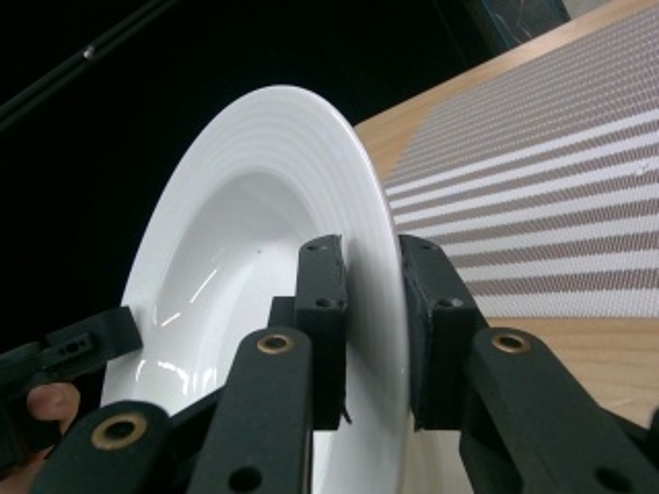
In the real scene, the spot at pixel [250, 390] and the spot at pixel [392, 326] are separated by 3.1 cm, point to point.
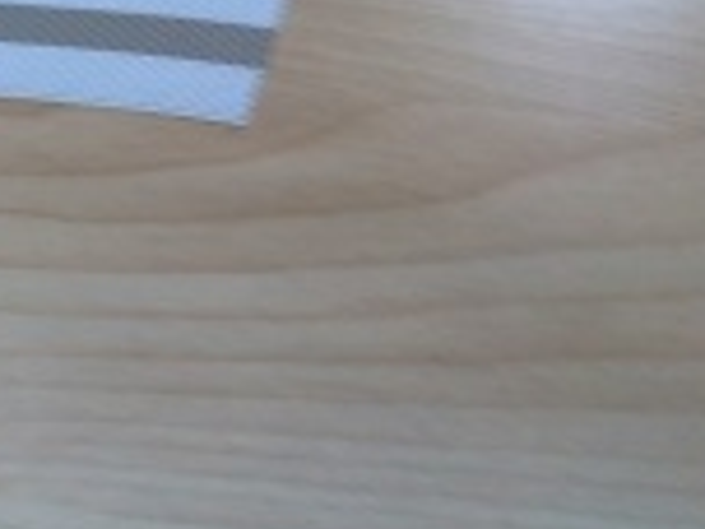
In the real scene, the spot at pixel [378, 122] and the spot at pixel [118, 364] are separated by 6.4 cm, point to point.
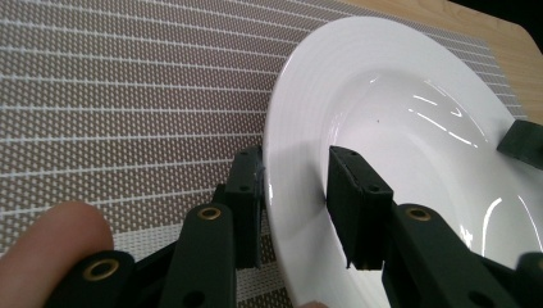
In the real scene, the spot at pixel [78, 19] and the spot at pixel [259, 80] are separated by 8.8 cm, point to point.
